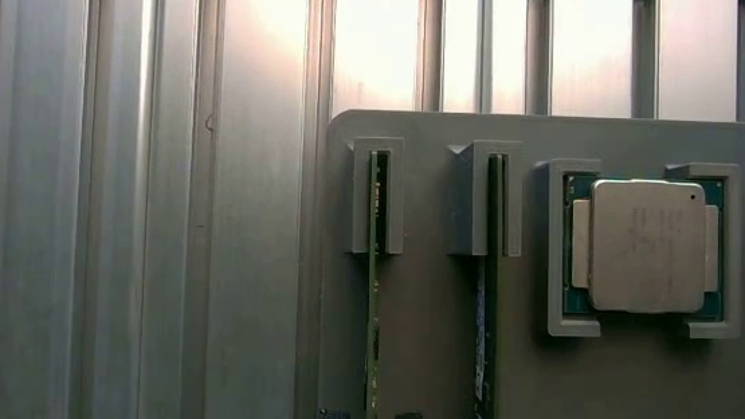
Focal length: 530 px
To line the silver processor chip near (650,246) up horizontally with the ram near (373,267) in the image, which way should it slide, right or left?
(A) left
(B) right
A
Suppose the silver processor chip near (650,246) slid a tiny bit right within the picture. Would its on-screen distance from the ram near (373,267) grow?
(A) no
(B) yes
B
